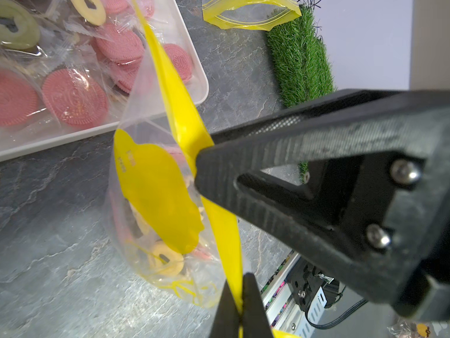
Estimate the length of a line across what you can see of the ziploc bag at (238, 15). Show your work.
Actual size ≈ 16.0 cm
Edges: (203, 15), (300, 15)
Size in the image = 300 − 203 = 97 px
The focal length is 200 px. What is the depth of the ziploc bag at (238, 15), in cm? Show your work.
Distance from the camera = focal length × actual size ÷ size in the image = 200 × 16.0 ÷ 97 = 33.0 cm
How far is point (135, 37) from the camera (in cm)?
21.1
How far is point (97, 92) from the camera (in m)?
0.179
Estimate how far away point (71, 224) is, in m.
0.182
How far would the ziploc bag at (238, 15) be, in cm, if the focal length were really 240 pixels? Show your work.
Distance from the camera = focal length × actual size ÷ size in the image = 240 × 16.0 ÷ 97 = 39.6 cm
